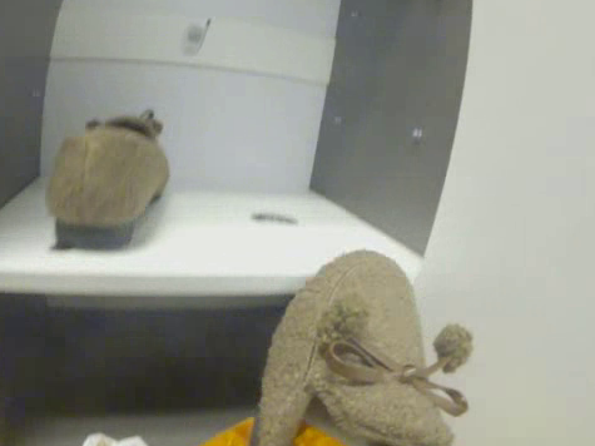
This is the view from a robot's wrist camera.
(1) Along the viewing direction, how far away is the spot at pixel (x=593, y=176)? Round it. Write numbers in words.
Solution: Eighteen centimetres
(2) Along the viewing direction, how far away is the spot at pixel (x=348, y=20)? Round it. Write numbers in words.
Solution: Forty-five centimetres
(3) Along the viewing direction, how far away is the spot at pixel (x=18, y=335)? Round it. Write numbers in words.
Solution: Thirty-three centimetres
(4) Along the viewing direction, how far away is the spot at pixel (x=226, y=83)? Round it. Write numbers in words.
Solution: Forty-five centimetres
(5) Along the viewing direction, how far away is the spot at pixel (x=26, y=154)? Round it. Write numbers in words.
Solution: Thirty-five centimetres
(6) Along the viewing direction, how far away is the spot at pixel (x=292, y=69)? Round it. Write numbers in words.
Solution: Forty-eight centimetres
